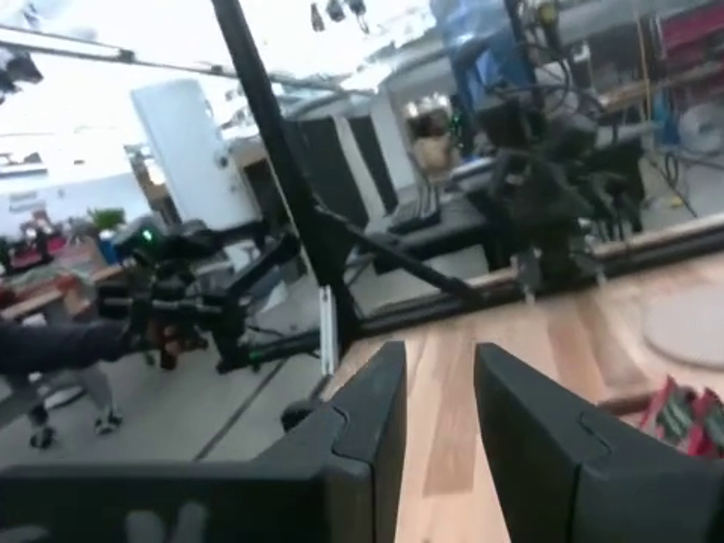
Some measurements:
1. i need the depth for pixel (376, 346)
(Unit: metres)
0.79
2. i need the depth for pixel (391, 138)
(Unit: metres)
4.67
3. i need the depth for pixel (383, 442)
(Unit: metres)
0.07
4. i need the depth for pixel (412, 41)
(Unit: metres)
4.36
